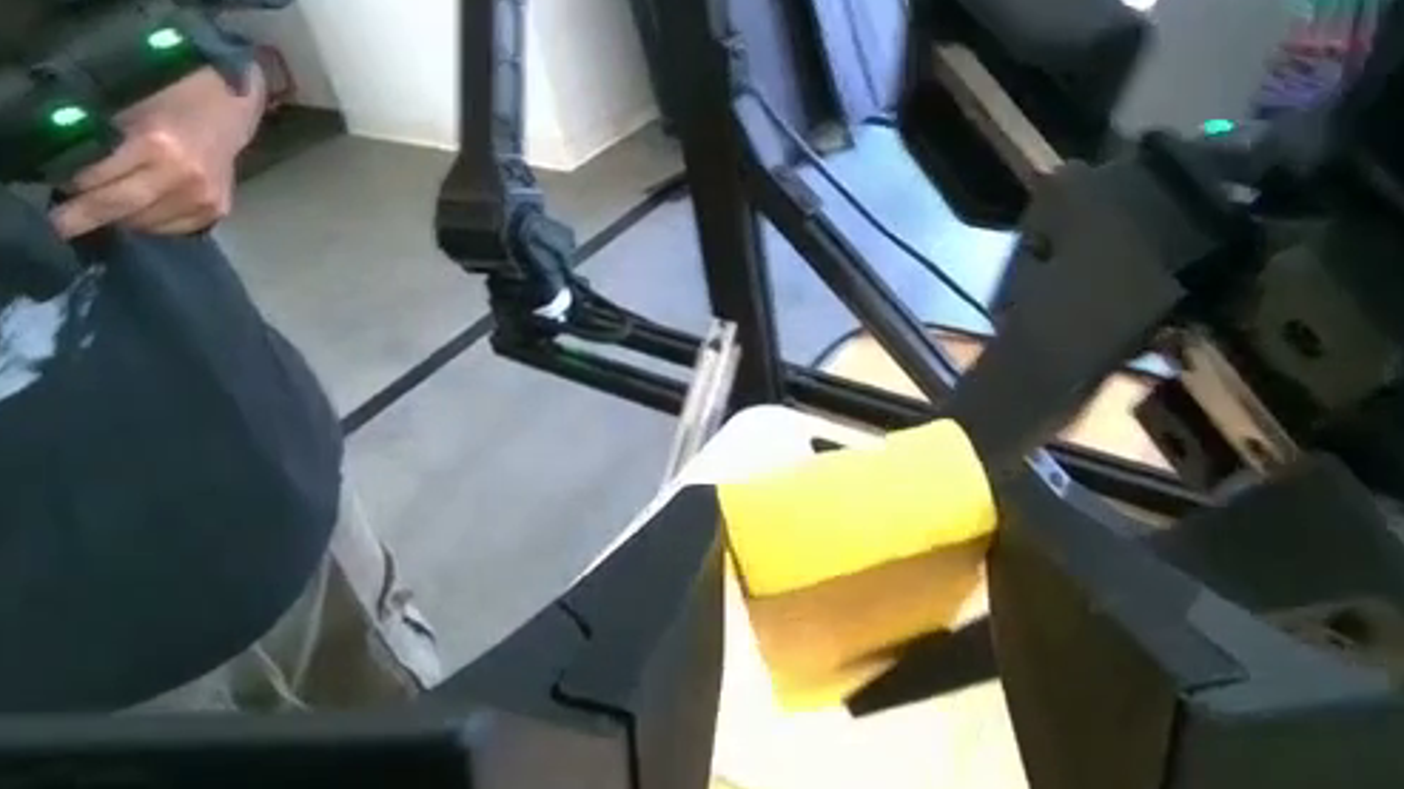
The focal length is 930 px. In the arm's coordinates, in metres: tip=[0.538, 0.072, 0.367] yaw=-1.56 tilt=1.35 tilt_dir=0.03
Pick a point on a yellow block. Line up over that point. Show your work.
Yellow block: at (858, 531)
Where the gripper would land: (855, 520)
Error right in the image ≈ 0.000 m
Error up in the image ≈ -0.009 m
Image right, in the arm's axes = (cos(yaw), sin(yaw)) = (cos(-1.56), sin(-1.56)) = (0.011, -1.000)
Image up, in the arm's axes = (-sin(yaw), cos(yaw)) = (1.000, 0.011)
Move = error right × image right + error up × image up = 0.000 × (0.011, -1.000) + (-0.009) × (1.000, 0.011) = (-0.009, 0.000) m
New position = tip + move = (0.538, 0.072) + (-0.009, 0.000) = (0.529, 0.072) m
Distance to move = √((-0.009)² + 0.000²) = 0.009 m
Lined up to begin with (within 0.02 m)? 0.009 < 0.02, so yes
